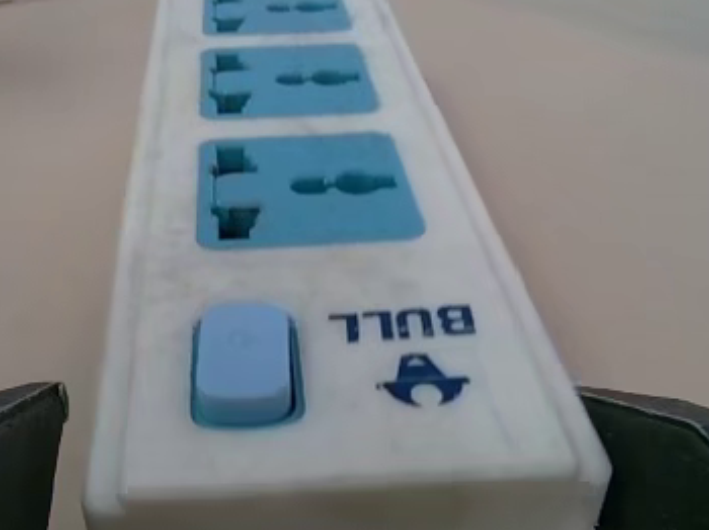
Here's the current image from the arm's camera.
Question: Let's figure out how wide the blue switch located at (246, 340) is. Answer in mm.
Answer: 11 millimeters, roughly.

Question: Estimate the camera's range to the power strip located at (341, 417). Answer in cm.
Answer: It's 8.4 centimeters away.

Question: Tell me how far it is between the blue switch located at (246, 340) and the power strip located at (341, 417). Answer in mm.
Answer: It's about 14 millimeters.

